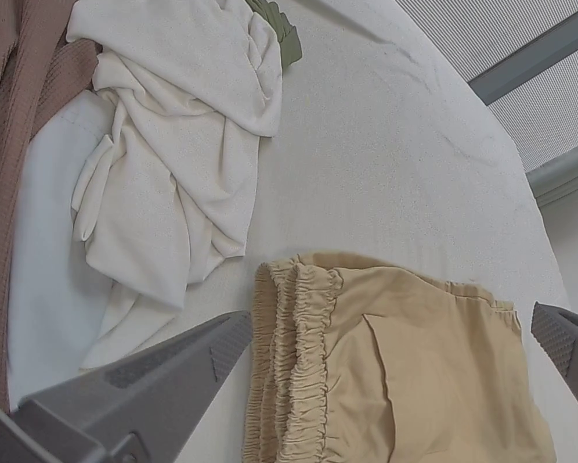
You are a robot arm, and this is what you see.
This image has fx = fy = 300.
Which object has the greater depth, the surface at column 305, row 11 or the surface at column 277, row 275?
The surface at column 305, row 11
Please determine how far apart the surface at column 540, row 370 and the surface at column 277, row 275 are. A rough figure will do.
59 cm
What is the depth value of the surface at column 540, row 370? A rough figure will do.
44 cm
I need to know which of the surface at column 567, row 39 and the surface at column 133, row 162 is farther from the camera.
The surface at column 567, row 39
